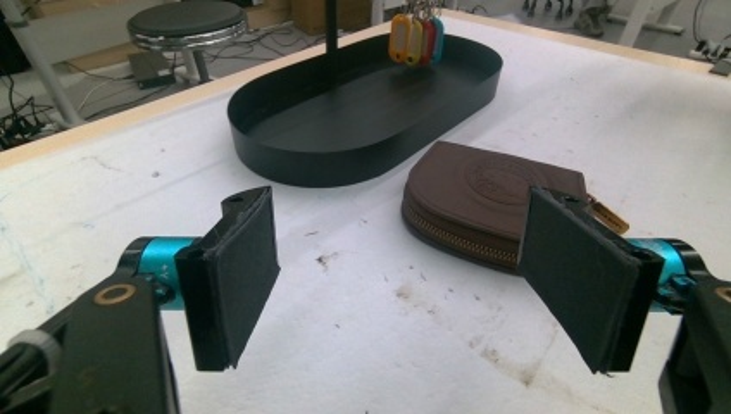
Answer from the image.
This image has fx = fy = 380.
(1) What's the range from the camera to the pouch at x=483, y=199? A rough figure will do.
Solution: 22 centimetres.
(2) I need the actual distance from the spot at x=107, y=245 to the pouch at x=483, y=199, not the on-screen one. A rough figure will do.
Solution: 23 centimetres.
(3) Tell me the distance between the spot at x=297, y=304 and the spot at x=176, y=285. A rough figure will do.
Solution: 12 centimetres.
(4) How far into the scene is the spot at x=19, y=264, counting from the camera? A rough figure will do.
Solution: 22 centimetres.
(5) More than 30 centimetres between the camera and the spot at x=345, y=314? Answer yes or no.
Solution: No.
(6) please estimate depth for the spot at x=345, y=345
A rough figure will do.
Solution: 18 centimetres.
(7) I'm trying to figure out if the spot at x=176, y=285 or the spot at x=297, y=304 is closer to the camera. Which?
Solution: The spot at x=176, y=285.
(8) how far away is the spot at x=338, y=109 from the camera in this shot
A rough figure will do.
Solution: 36 centimetres.
